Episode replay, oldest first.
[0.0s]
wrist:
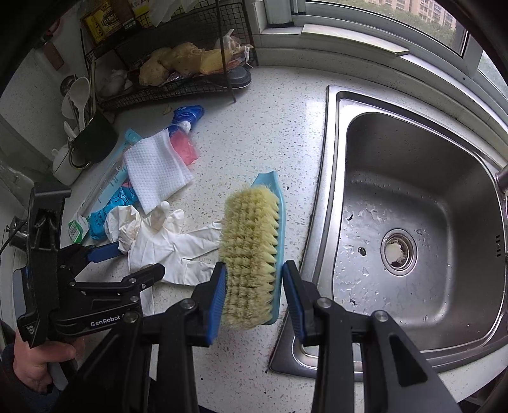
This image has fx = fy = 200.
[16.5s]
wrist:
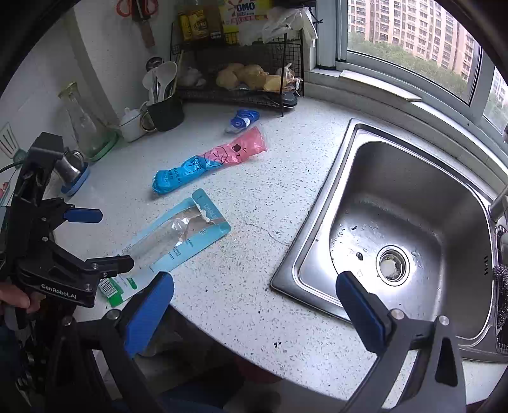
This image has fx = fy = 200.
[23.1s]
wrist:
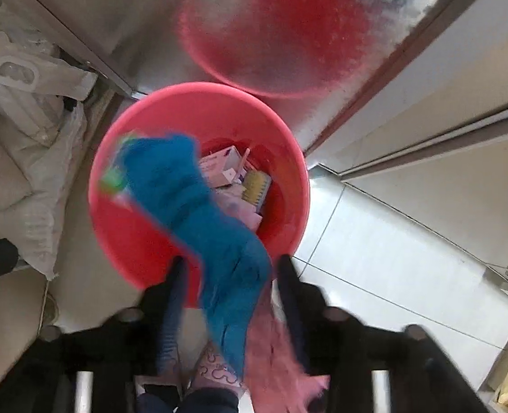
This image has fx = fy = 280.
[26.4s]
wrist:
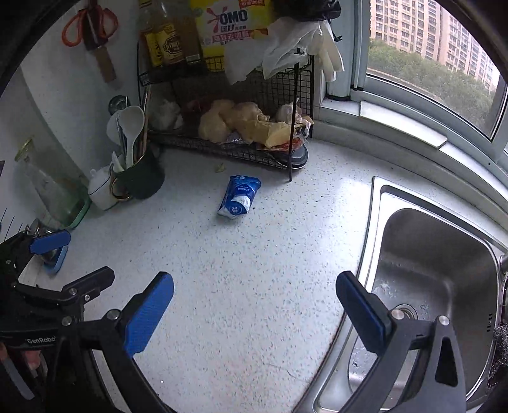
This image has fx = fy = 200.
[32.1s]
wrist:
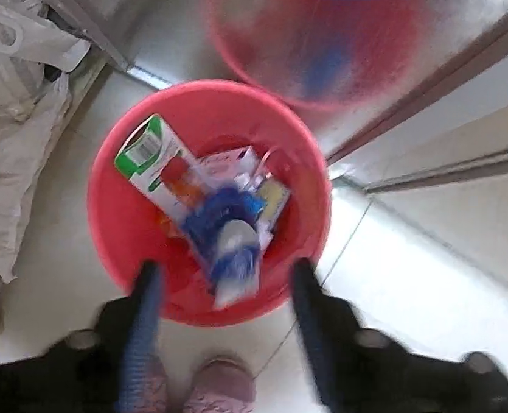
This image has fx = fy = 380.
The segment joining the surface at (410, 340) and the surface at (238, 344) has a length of 30.6 cm.
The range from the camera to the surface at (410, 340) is 59.2 cm.
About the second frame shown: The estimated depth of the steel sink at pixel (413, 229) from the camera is 38.2 cm.
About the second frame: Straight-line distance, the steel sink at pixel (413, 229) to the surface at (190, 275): 52.0 cm.
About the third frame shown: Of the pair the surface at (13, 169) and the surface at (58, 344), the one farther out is the surface at (13, 169).
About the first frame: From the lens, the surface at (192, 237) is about 20.3 cm away.
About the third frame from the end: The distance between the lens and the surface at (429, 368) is 5.6 cm.
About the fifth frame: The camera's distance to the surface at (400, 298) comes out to 59.0 cm.
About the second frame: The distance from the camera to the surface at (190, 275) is 21.1 cm.
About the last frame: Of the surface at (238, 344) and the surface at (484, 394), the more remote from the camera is the surface at (238, 344).
